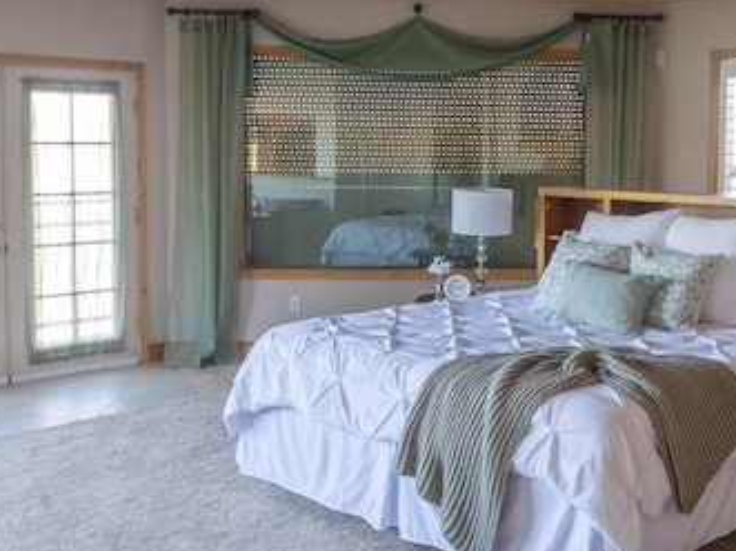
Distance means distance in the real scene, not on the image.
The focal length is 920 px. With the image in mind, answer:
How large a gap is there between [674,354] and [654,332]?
0.43m

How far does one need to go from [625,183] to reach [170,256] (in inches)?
122

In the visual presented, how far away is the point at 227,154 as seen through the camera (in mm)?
6206

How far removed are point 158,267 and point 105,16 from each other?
1668mm

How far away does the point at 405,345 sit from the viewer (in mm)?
3677

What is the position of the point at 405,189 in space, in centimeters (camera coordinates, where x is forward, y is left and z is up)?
(631, -26, 59)

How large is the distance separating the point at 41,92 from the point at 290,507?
10.9ft

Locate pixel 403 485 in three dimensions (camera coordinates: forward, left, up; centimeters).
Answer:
(341, -13, -76)

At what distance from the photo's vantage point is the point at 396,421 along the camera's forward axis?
11.1ft

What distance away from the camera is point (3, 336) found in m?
5.90

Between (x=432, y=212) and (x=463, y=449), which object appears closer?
(x=463, y=449)

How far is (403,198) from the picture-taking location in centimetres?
632

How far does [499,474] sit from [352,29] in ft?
13.0

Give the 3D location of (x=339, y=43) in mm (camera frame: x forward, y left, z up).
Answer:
(6106, 189, 1548)

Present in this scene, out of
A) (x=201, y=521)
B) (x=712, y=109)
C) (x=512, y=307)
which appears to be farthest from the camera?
(x=712, y=109)

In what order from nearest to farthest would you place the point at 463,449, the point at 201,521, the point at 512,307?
1. the point at 463,449
2. the point at 201,521
3. the point at 512,307

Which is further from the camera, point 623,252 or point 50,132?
point 50,132

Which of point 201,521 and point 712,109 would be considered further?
point 712,109

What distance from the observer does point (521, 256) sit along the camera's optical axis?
6290mm

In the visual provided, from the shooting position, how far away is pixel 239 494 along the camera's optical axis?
4.02 meters

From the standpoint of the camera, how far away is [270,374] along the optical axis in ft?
12.9

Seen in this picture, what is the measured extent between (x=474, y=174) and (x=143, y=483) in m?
3.12

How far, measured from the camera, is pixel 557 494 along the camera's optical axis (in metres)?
2.91
